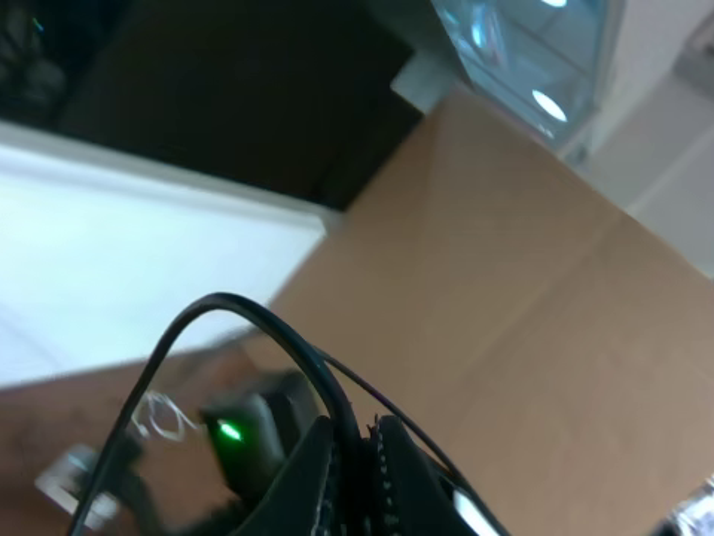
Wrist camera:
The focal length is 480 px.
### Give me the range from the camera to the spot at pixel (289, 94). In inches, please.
30.3 inches

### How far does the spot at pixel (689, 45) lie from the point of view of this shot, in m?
2.316 meters

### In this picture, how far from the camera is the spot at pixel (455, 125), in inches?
36.8 inches

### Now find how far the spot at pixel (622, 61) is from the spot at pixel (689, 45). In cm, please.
90.2 centimeters

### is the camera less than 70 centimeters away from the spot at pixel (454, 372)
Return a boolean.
false

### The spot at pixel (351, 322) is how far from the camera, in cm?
103.9 centimeters

